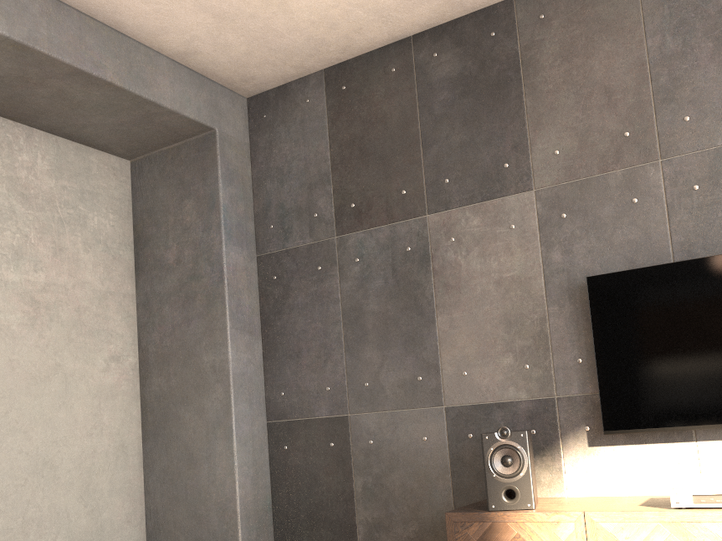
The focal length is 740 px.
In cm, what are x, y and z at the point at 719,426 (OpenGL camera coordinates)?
(149, -65, -303)

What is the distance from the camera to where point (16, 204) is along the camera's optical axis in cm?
404

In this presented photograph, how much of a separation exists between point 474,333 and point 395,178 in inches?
38.7

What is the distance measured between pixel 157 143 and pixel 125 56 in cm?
74

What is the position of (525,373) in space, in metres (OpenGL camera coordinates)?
(0.80, -0.50, -3.57)

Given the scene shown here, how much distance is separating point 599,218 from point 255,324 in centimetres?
206

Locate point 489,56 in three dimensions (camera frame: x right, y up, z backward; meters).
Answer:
(0.66, 1.09, -3.93)

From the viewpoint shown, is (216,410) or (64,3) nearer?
(64,3)

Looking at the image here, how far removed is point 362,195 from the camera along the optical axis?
4.22 meters

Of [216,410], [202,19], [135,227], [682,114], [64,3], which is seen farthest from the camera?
[135,227]

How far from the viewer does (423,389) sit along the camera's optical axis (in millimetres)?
3844

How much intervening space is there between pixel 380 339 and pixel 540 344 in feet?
2.94

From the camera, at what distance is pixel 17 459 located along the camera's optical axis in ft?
12.3

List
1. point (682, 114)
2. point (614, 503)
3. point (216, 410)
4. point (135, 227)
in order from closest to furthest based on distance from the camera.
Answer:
point (614, 503) → point (682, 114) → point (216, 410) → point (135, 227)

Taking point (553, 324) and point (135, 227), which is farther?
point (135, 227)

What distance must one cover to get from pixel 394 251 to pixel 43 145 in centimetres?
209

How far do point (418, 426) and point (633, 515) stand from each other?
132cm

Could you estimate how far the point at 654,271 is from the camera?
3.26m

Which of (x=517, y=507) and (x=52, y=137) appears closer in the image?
(x=517, y=507)

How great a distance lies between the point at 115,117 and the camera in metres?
4.20

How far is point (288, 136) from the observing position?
456 centimetres

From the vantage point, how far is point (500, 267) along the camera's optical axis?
12.2ft

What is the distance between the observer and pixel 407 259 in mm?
4008
